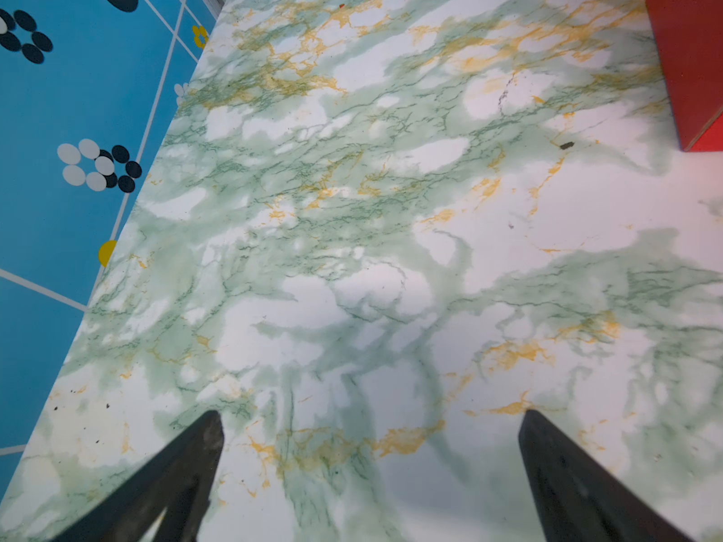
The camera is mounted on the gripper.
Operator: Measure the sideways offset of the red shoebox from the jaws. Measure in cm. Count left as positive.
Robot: -16.6
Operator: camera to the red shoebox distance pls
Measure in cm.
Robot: 14.2
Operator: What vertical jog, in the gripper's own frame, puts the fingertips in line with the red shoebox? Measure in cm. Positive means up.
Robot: 10.9
